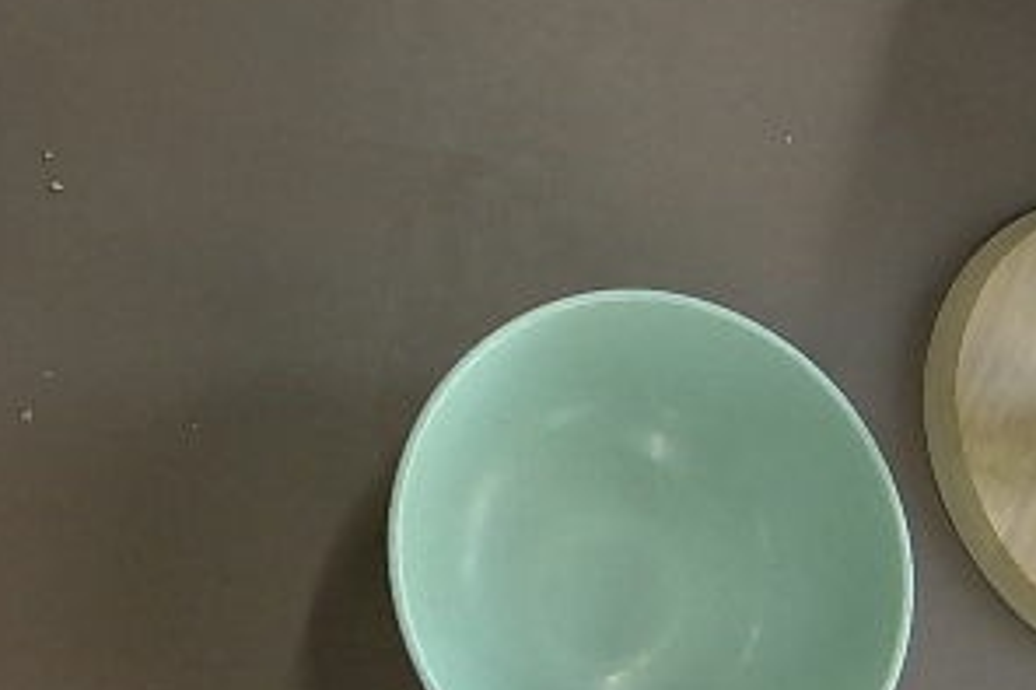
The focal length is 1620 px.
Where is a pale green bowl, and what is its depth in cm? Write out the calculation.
Position in the image: (645, 530)
Endpoints: (390, 565), (908, 565)
Size in the image = 908 - 390 = 518 px
Physical size ≈ 13.3 cm
Depth = focal length · physical size / size in the image = 1620 · 13.3 / 518 = 41.6 cm
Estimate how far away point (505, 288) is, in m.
0.483
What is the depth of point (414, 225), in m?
0.487
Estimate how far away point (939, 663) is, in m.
0.461
